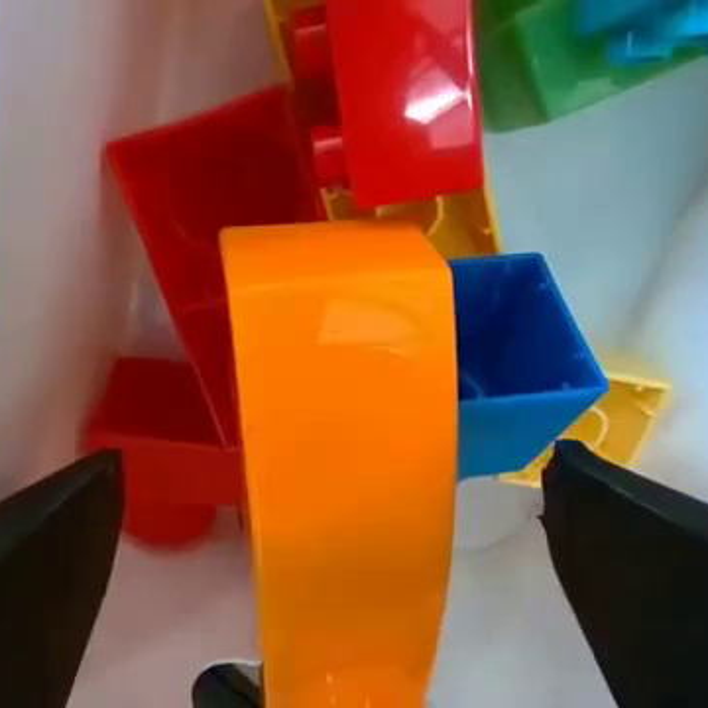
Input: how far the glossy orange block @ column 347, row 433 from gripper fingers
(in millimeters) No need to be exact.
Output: I estimate 24mm.
